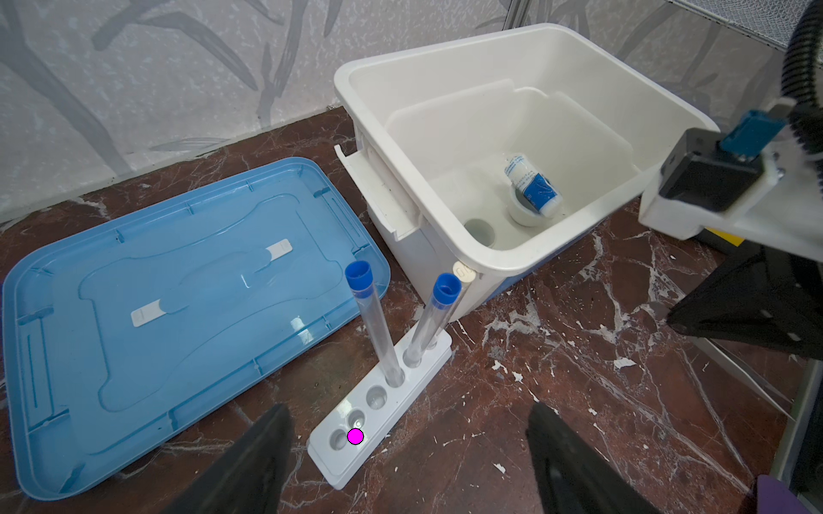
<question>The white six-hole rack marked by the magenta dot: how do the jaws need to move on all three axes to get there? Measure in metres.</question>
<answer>0.041m left, 0.134m down, 0.083m forward</answer>
